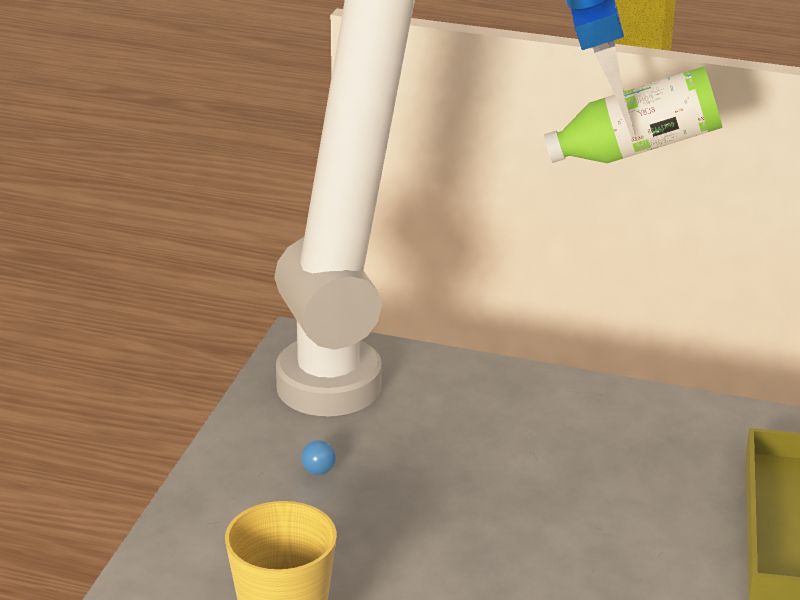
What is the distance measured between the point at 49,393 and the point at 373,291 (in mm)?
1443

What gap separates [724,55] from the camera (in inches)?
166.93

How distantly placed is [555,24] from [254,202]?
44.92 inches

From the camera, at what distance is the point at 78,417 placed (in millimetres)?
2967

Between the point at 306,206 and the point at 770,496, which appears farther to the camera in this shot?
the point at 306,206

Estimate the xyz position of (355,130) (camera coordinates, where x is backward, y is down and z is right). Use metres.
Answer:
(-1.631, -0.154, -0.041)

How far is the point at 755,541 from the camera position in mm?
1557

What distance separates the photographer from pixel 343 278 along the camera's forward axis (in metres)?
1.688

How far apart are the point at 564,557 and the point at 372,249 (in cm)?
61.8

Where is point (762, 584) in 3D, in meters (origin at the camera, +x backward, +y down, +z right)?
(-1.522, 0.242, 0.308)

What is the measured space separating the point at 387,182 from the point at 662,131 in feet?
1.335

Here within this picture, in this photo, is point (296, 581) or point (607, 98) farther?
point (607, 98)

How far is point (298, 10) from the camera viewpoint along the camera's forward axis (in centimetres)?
445.5

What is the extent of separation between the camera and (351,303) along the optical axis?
1706mm

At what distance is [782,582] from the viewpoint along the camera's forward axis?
4.980 ft

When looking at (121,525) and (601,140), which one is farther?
(121,525)

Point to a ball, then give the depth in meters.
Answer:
(318, 457), 1.662 meters

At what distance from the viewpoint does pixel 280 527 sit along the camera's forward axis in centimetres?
147.3
